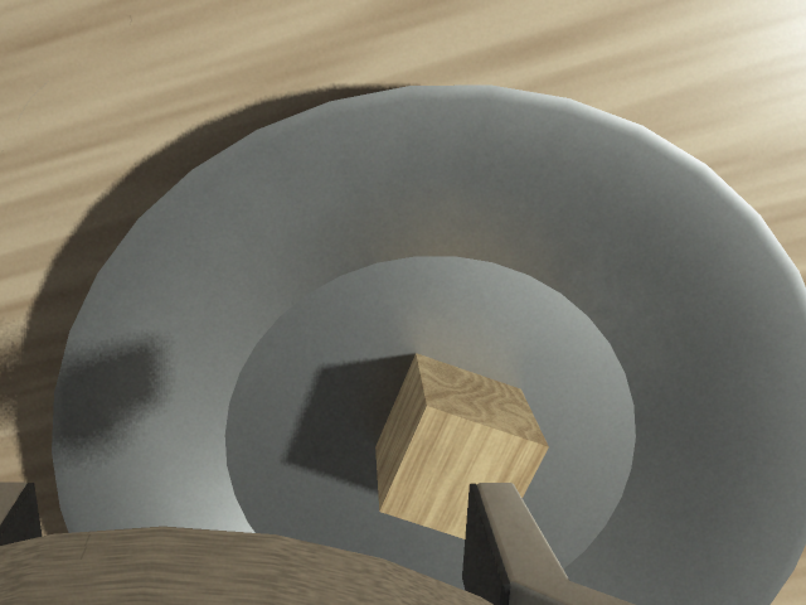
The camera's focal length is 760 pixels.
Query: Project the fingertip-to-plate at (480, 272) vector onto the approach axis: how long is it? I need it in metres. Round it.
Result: 0.09
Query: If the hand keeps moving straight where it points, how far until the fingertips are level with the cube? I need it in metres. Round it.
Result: 0.06
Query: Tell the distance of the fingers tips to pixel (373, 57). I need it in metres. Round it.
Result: 0.11
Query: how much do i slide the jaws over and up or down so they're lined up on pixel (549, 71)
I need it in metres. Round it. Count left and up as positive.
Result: [-0.06, +0.06]
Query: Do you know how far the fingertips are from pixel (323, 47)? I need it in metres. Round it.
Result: 0.11
